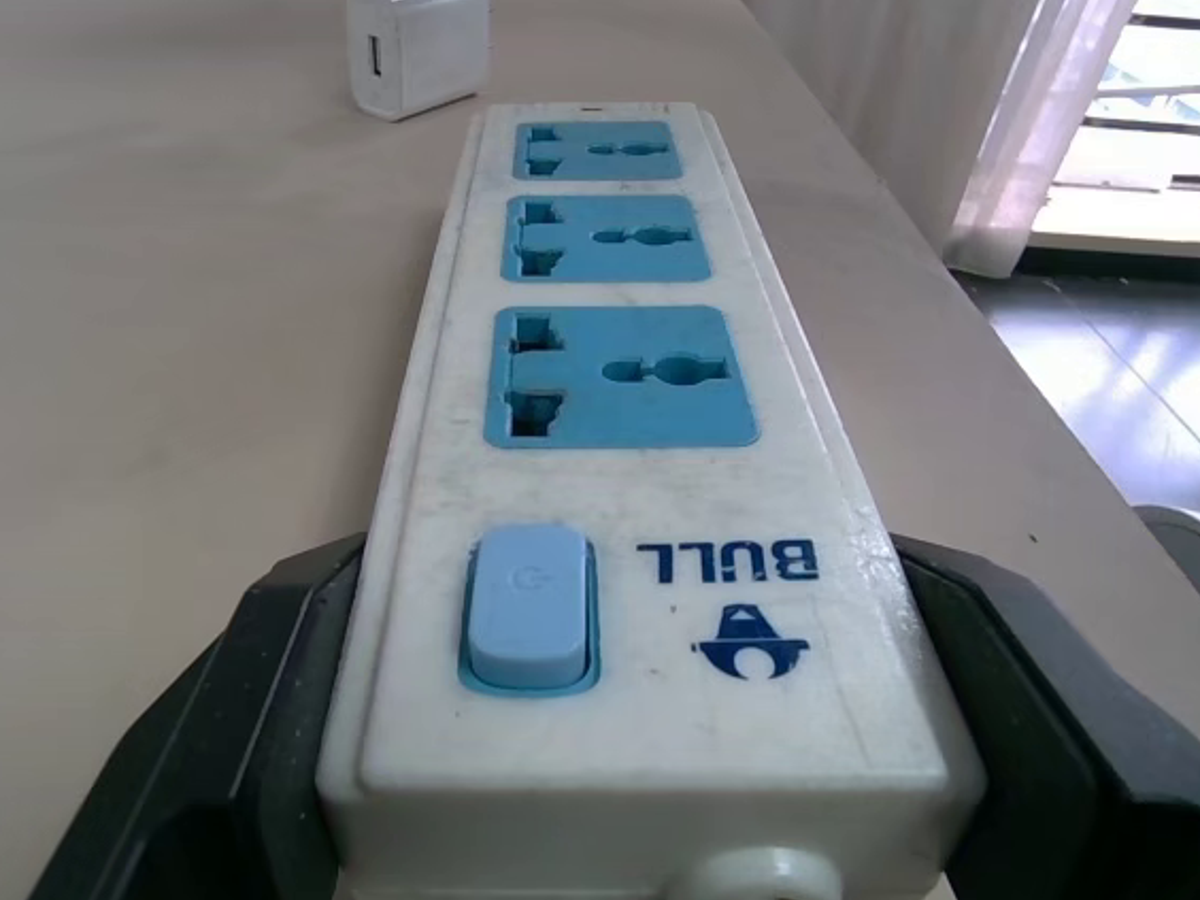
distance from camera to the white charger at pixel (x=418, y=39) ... 24 cm.
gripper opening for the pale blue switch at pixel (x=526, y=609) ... 1 cm.
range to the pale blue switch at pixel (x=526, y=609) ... 8 cm.
